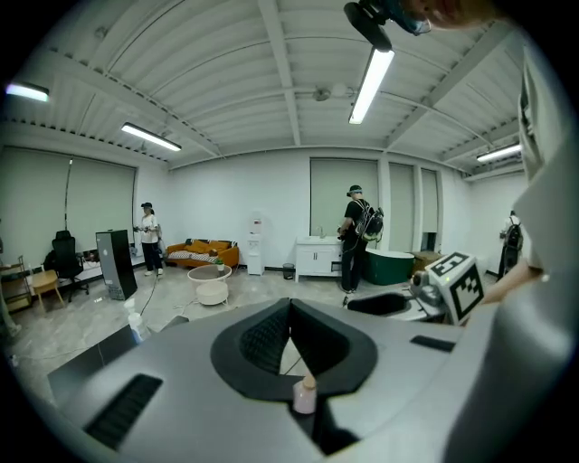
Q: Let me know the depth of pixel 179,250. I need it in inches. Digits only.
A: 122.1
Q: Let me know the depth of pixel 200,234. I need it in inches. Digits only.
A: 133.7
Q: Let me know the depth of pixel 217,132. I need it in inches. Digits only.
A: 89.2
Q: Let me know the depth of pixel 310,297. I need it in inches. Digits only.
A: 80.9
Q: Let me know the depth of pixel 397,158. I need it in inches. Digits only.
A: 100.5
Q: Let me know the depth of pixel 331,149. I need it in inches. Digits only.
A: 109.7
